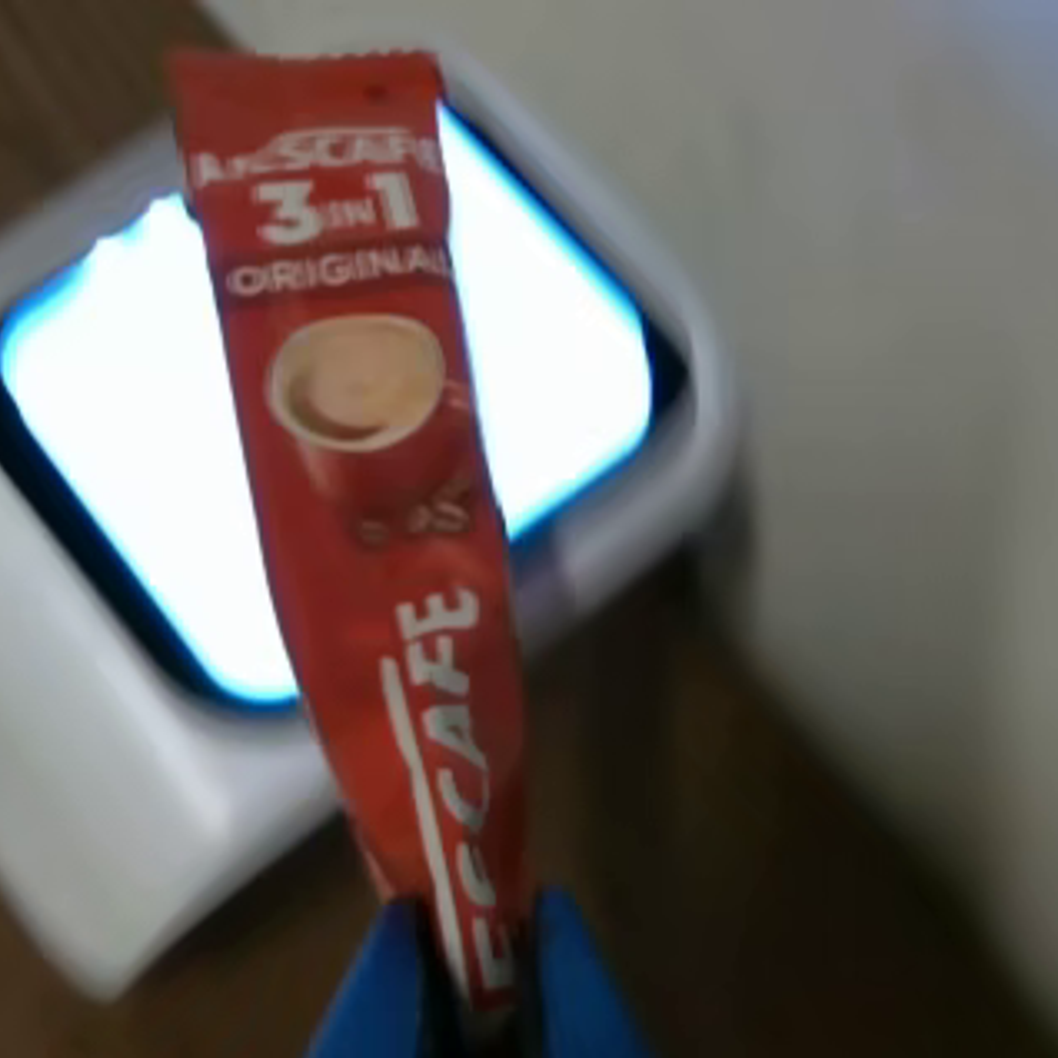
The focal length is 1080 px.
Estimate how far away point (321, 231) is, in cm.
11.3
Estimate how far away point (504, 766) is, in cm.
9.2
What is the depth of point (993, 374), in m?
0.17
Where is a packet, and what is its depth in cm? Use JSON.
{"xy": [311, 131], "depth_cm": 11.9}
